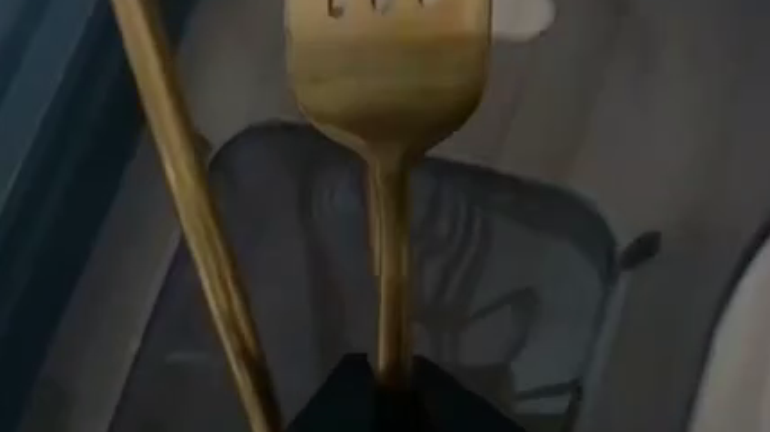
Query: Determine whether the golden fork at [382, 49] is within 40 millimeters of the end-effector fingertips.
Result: nope
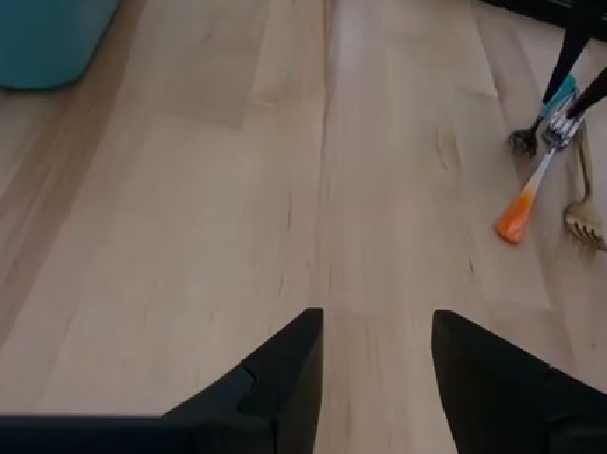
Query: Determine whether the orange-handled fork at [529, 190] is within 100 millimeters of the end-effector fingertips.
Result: nope
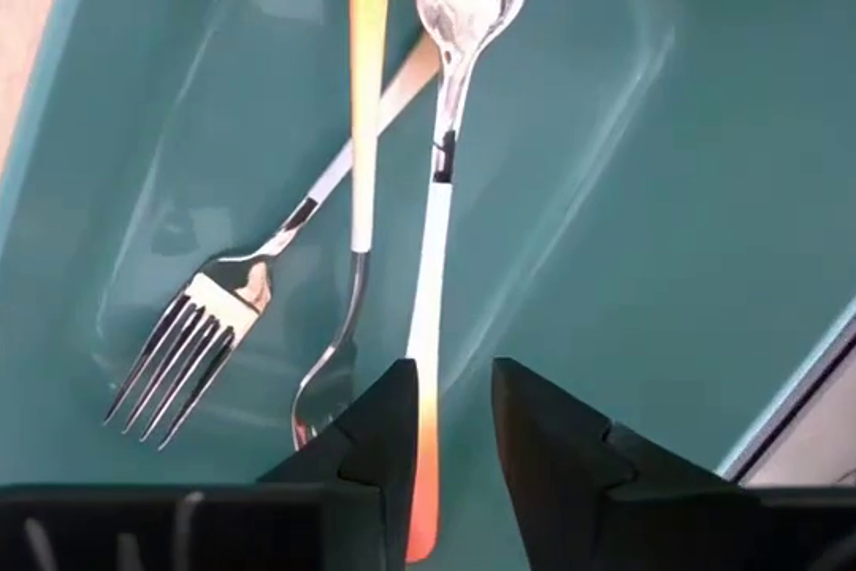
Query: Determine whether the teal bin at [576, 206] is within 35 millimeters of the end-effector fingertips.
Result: nope
